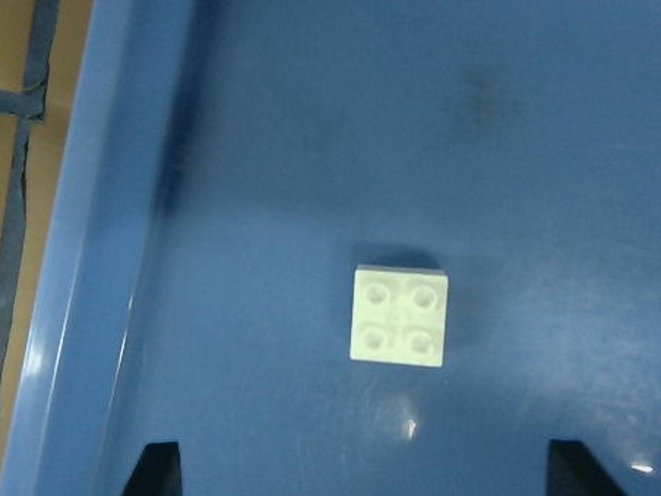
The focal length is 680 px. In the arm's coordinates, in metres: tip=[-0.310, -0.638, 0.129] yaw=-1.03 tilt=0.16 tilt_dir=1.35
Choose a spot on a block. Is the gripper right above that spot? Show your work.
Block: at (397, 321)
Going straight down, the gripper lands at: (380, 365)
Gap right in the image ≈ 0.006 m
Gap up in the image ≈ 0.016 m
Image right, in the arm's axes = (cos(yaw), sin(yaw)) = (cos(-1.03), sin(-1.03)) = (0.515, -0.857)
Image up, in the arm's axes = (-sin(yaw), cos(yaw)) = (0.857, 0.515)
Move = gap right × image right + gap up × image up = 0.006 × (0.515, -0.857) + 0.016 × (0.857, 0.515) = (0.017, 0.003) m
Goal = tip + move = (-0.310, -0.638) + (0.017, 0.003) = (-0.293, -0.635) m
Distance to move = √(0.017² + 0.003²) = 0.017 m
Lined up (within 0.02 m)? 0.017 < 0.02, so yes
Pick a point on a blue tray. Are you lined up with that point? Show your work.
Blue tray: at (446, 68)
Going straight down, the gripper lands at: (380, 365)
Gap right in the image ≈ 0.028 m
Gap up in the image ≈ 0.113 m
Image right, in the arm's axes = (cos(yaw), sin(yaw)) = (cos(-1.03), sin(-1.03)) = (0.515, -0.857)
Image up, in the arm's axes = (-sin(yaw), cos(yaw)) = (0.857, 0.515)
Move = gap right × image right + gap up × image up = 0.028 × (0.515, -0.857) + 0.113 × (0.857, 0.515) = (0.111, 0.034) m
Goal = tip + move = (-0.310, -0.638) + (0.111, 0.034) = (-0.199, -0.604) m
Distance to move = √(0.111² + 0.034²) = 0.116 m
Lined up (within 0.02 m)? 0.116 ≥ 0.02, so no
